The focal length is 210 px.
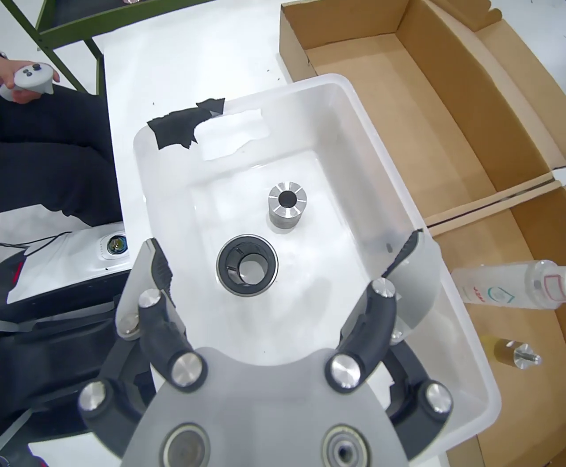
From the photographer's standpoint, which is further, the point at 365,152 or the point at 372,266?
the point at 372,266

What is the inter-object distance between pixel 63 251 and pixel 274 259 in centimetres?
58.5

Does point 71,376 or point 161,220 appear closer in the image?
point 161,220

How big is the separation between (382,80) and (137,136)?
1.091 feet

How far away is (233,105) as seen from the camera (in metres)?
0.179

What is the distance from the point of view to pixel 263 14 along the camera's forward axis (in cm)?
34.5

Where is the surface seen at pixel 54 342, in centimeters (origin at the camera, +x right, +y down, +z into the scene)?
(-51.9, 28.2, 45.5)

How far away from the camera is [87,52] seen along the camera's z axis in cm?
108.1

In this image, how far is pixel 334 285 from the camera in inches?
9.24

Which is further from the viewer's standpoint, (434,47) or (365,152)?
(434,47)

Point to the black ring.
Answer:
(248, 265)

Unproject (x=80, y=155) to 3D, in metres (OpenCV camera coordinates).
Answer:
(-0.407, -0.142, 0.424)

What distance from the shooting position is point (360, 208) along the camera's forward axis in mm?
219

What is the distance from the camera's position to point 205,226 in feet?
0.828

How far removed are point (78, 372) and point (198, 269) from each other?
0.530 meters

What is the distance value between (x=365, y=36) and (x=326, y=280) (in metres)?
0.386

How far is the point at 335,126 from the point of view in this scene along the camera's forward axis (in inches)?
8.44

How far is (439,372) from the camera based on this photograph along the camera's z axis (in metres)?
0.165
